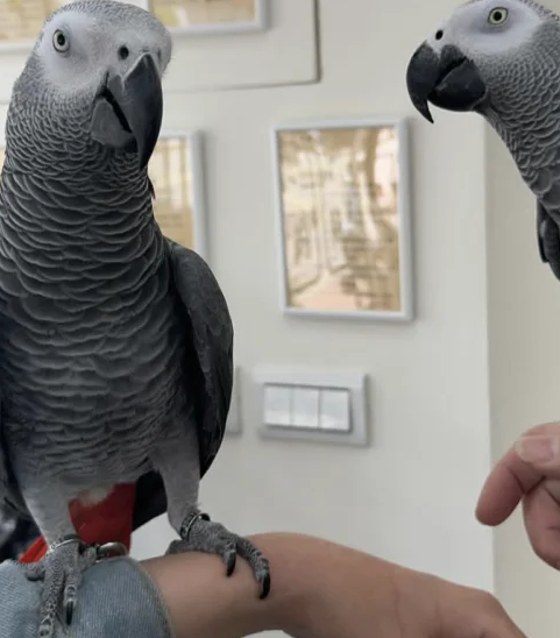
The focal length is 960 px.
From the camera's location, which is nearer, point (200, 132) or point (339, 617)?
point (339, 617)

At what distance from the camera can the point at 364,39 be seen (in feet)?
3.74

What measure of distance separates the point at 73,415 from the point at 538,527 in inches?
13.7

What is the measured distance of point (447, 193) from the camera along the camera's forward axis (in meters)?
1.14

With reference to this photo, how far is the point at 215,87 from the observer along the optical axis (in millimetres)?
1183

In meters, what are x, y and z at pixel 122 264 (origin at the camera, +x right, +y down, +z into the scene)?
(-0.10, -0.03, 0.60)

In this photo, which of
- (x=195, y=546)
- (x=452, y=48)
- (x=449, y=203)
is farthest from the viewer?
(x=449, y=203)

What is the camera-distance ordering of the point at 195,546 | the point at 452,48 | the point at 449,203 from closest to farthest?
the point at 452,48, the point at 195,546, the point at 449,203

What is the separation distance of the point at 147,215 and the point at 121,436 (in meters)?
0.15

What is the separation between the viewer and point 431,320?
3.86ft

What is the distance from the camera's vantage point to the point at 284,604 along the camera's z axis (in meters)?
0.72

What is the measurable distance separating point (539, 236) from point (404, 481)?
23.8 inches

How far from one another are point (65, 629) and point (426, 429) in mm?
671

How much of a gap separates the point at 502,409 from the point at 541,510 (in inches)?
19.3

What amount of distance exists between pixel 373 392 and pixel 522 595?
0.36 metres

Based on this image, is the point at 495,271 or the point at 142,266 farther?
the point at 495,271

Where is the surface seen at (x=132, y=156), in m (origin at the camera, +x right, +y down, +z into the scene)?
(-0.08, -0.09, 0.53)

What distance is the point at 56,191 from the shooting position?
0.57 meters

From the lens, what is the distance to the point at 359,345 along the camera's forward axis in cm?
122

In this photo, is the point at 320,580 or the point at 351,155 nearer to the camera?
the point at 320,580

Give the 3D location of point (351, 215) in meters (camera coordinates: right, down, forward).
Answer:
(0.09, -0.13, 1.17)

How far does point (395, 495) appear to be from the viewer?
4.13 feet

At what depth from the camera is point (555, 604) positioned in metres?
1.42
